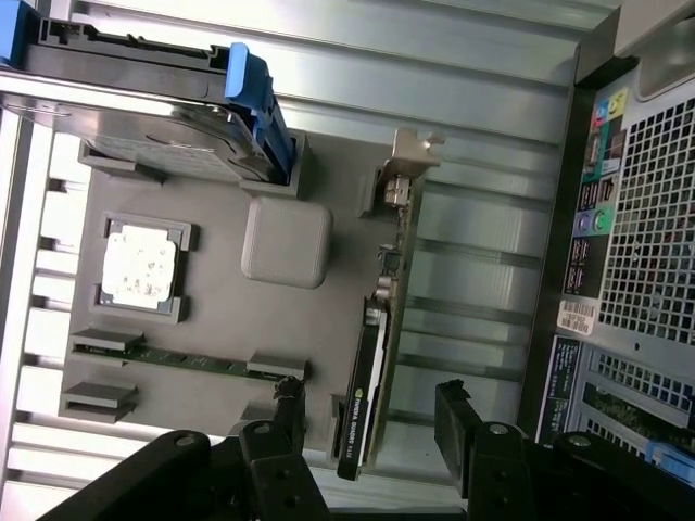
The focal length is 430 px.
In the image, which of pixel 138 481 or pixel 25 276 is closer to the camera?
pixel 138 481

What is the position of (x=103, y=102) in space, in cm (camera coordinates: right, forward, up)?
(-7.8, 13.6, 5.3)

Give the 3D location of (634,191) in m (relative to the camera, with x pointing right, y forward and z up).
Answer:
(0.152, 0.223, 0.039)

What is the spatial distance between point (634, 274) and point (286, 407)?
0.193 m

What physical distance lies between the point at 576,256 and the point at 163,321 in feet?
0.868

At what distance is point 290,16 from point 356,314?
204 millimetres

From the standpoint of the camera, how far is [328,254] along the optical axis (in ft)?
0.484

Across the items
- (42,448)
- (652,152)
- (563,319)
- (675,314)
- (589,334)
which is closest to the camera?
(675,314)

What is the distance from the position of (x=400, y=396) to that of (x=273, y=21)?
269mm

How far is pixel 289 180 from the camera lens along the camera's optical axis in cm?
24.7

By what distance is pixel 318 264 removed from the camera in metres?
0.145

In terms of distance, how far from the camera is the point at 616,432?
23.4cm

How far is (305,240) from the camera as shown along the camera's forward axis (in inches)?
5.67

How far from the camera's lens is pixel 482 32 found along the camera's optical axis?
0.286 m

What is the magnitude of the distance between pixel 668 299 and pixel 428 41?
21.2 centimetres

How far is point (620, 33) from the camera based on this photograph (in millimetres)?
233

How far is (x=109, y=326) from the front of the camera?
279 millimetres

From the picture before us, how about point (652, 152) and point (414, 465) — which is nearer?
point (652, 152)

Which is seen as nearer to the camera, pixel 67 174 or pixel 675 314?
pixel 675 314

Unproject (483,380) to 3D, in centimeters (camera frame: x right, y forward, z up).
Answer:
(9.5, 29.3, -7.9)

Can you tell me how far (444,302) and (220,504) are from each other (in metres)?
0.223

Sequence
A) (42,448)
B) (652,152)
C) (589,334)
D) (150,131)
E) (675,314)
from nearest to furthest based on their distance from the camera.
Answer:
(150,131) → (675,314) → (652,152) → (589,334) → (42,448)

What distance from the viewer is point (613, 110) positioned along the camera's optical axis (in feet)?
0.830
